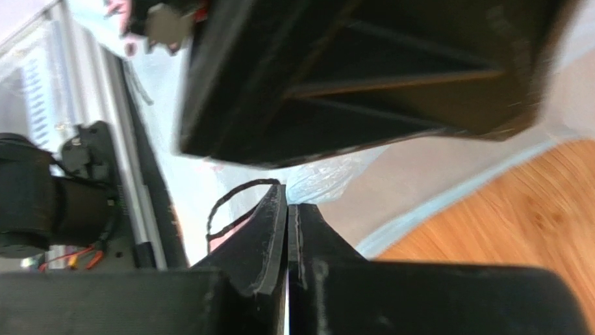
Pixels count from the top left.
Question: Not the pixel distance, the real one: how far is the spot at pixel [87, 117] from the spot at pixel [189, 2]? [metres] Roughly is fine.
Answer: 0.46 m

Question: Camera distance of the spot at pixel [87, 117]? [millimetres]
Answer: 470 mm

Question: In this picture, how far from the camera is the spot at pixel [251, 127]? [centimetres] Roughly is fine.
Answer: 7 cm

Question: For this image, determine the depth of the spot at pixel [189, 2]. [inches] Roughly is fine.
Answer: 3 in

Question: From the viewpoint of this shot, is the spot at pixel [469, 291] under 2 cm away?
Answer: Nope

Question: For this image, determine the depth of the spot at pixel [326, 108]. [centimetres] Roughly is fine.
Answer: 9 cm

